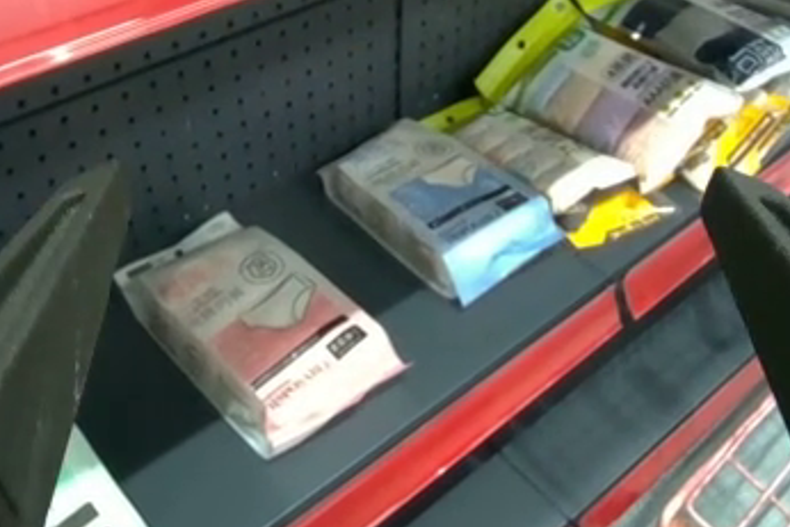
Question: How wide do my fingers need to spread to hold the pouches? Answer in centimeters.
Answer: About 12.0 cm.

